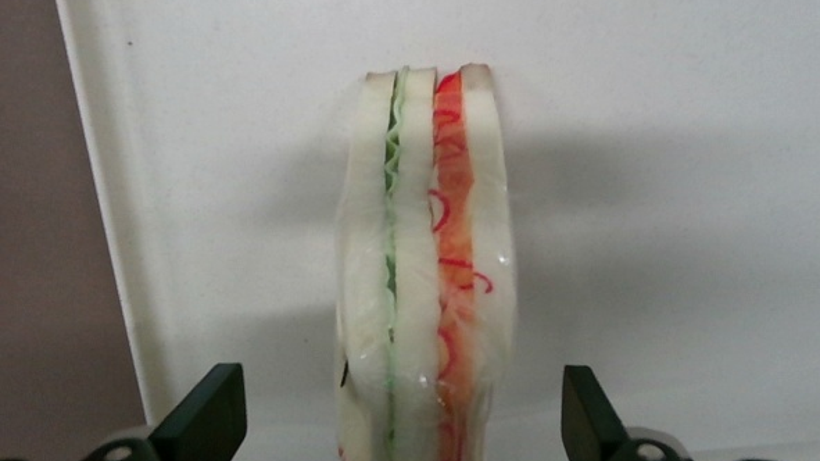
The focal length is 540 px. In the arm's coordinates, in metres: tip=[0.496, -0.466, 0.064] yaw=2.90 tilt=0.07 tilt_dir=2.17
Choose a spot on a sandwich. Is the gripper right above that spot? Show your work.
Sandwich: at (423, 278)
Going straight down, the gripper lands at: (407, 372)
Offset right in the picture ≈ 0.005 m
Offset up in the picture ≈ 0.036 m
Picture right, in the arm's axes = (cos(yaw), sin(yaw)) = (cos(2.90), sin(2.90)) = (-0.971, 0.239)
Picture up, in the arm's axes = (-sin(yaw), cos(yaw)) = (-0.239, -0.971)
Move = offset right · picture right + offset up · picture up = 0.005 · (-0.971, 0.239) + 0.036 · (-0.239, -0.971) = (-0.013, -0.034) m
New position = tip + move = (0.496, -0.466) + (-0.013, -0.034) = (0.483, -0.500) m
Length of the move = √((-0.013)² + (-0.034)²) = 0.036 m
Lined up (within 0.02 m)? 0.036 ≥ 0.02, so no
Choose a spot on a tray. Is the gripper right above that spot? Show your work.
Tray: at (693, 68)
Going straight down, the gripper lands at: (407, 372)
Offset right in the picture ≈ 0.112 m
Offset up in the picture ≈ 0.090 m
Picture right, in the arm's axes = (cos(yaw), sin(yaw)) = (cos(2.90), sin(2.90)) = (-0.971, 0.239)
Picture up, in the arm's axes = (-sin(yaw), cos(yaw)) = (-0.239, -0.971)
Move = offset right · picture right + offset up · picture up = 0.112 · (-0.971, 0.239) + 0.090 · (-0.239, -0.971) = (-0.130, -0.061) m
New position = tip + move = (0.496, -0.466) + (-0.130, -0.061) = (0.366, -0.527) m
Length of the move = √((-0.130)² + (-0.061)²) = 0.144 m
Lined up (within 0.02 m)? 0.144 ≥ 0.02, so no
